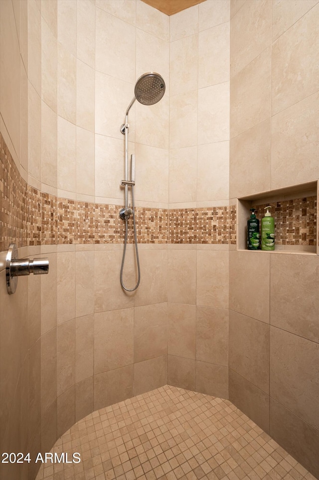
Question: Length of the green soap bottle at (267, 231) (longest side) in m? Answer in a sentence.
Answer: The true length of the green soap bottle at (267, 231), not its pixel size, is 0.2 meters.

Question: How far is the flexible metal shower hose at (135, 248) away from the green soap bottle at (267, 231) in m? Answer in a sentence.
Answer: A straight line from the flexible metal shower hose at (135, 248) to the green soap bottle at (267, 231) would be 0.7 meters long.

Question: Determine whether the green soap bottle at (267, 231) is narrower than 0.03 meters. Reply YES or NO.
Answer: NO

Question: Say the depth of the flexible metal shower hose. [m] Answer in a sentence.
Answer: Judging by eye, the flexible metal shower hose is 1.4 meters from the camera.

